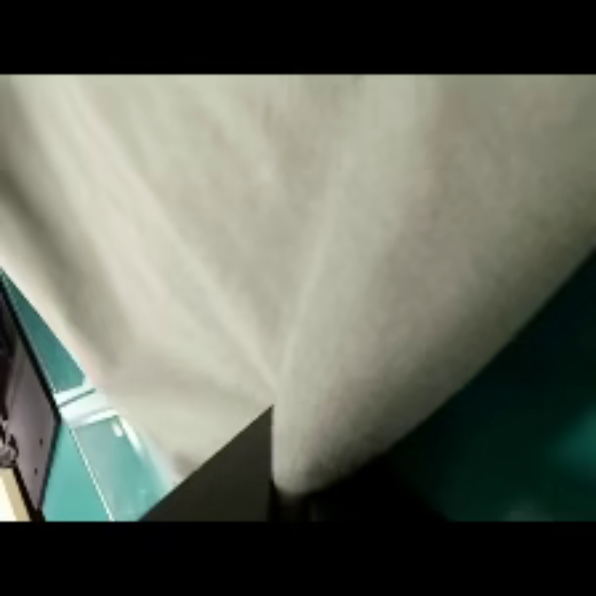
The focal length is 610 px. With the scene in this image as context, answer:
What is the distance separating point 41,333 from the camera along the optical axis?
0.426 metres

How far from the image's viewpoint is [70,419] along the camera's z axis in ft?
1.366

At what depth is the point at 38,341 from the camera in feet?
1.454

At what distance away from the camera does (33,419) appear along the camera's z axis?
19.57 inches

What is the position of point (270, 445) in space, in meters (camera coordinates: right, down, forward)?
(0.003, 0.026, 0.137)

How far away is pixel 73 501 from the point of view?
470 millimetres

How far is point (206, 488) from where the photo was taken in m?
0.116

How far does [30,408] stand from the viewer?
49.6 cm

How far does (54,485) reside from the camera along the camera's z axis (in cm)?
50.8

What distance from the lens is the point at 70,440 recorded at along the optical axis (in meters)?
0.429
